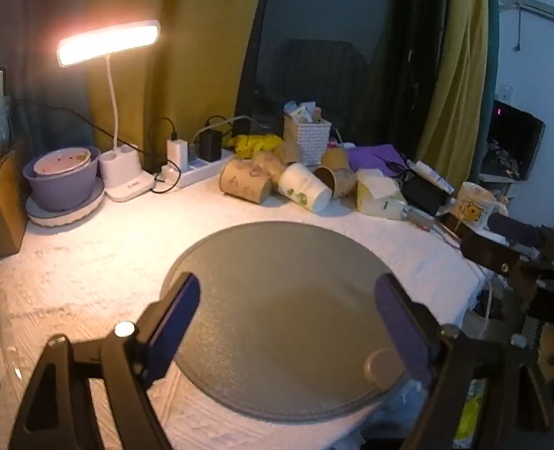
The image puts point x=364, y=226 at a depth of 46 cm.
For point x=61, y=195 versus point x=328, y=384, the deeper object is point x=61, y=195.
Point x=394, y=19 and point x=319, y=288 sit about 129 cm from each other.
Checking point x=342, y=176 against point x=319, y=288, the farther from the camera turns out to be point x=342, y=176.
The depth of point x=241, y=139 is 61 cm.
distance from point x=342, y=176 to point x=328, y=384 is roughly 38 cm
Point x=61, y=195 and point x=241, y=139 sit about 43 cm from each other.
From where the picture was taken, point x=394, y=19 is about 88 cm away.
